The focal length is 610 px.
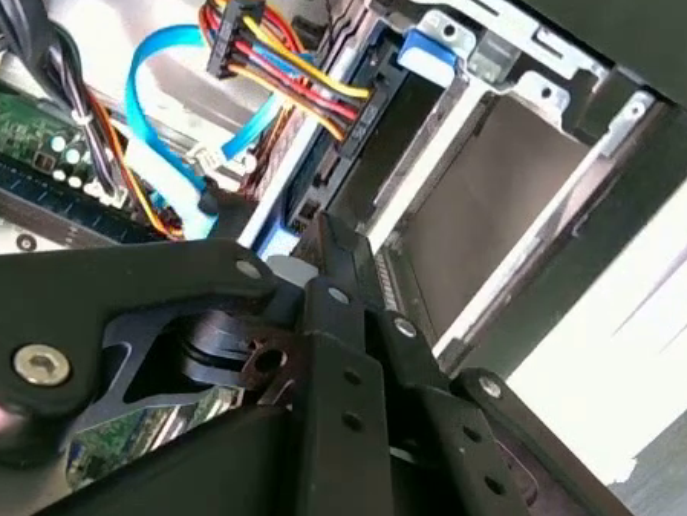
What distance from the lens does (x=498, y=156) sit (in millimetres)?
299

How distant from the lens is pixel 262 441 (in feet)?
0.264

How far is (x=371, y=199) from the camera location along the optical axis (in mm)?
210

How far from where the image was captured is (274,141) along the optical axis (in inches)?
10.91

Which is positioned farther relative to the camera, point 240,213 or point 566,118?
point 566,118

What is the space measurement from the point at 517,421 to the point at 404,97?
0.116 metres

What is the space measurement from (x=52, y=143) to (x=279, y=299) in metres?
0.258

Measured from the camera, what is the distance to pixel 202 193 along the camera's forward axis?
0.481 ft

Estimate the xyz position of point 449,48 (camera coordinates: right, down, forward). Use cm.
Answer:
(3.1, -6.2, 18.6)

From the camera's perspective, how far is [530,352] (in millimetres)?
215

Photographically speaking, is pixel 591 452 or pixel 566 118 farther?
pixel 591 452

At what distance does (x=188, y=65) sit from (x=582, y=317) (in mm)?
301

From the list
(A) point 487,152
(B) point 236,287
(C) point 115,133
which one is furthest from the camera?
(A) point 487,152

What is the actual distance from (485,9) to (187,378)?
12.7cm

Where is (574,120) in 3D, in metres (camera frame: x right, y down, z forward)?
(0.069, -0.041, 0.190)

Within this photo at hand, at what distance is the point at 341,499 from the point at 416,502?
0.068 ft

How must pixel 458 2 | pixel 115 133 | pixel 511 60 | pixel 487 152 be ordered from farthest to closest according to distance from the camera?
pixel 487 152
pixel 115 133
pixel 511 60
pixel 458 2

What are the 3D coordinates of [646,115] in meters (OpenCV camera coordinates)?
(0.088, -0.041, 0.187)

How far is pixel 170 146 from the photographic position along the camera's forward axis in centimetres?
34.8

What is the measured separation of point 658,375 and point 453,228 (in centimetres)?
24.0

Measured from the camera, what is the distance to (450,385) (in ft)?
0.397

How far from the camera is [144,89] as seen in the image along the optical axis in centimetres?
33.6
